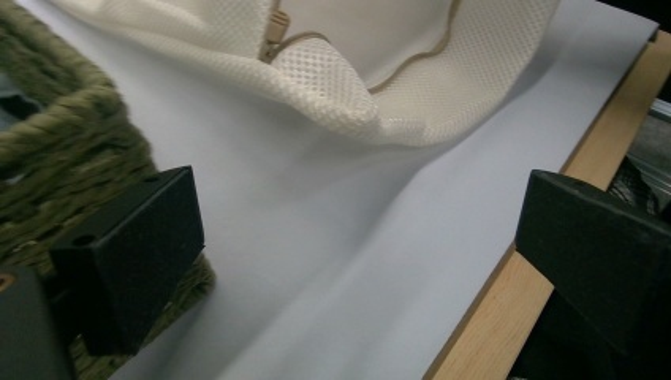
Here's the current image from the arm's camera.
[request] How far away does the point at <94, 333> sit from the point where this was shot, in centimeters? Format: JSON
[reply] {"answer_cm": 6.0}
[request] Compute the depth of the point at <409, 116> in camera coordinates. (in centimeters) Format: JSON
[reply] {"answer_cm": 24.0}
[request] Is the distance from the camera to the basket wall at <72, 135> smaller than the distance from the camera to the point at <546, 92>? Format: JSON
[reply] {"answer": true}
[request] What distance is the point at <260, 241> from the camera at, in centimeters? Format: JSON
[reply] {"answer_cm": 18.8}
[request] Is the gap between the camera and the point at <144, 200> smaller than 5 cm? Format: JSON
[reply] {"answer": false}
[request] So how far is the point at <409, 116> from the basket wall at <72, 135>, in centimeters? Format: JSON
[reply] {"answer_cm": 20.1}
